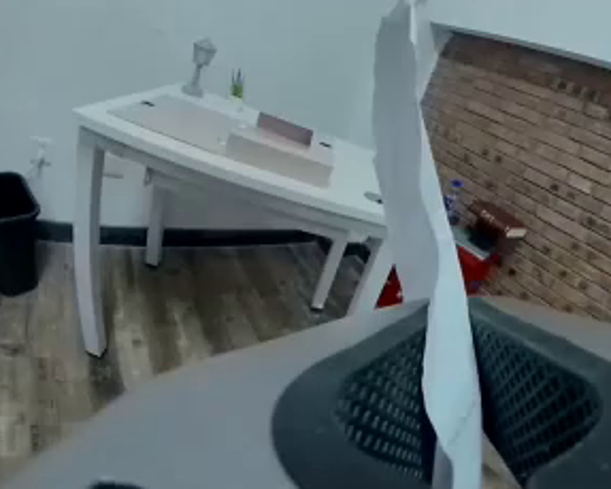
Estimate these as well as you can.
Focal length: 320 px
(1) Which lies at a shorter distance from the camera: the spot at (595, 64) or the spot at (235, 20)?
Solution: the spot at (595, 64)
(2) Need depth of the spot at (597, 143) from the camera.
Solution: about 77.2 centimetres
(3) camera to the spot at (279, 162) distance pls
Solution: about 71.3 centimetres
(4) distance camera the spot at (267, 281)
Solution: about 157.2 centimetres
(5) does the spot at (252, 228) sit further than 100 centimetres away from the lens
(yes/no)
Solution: yes
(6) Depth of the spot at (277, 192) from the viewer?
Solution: about 69.8 centimetres
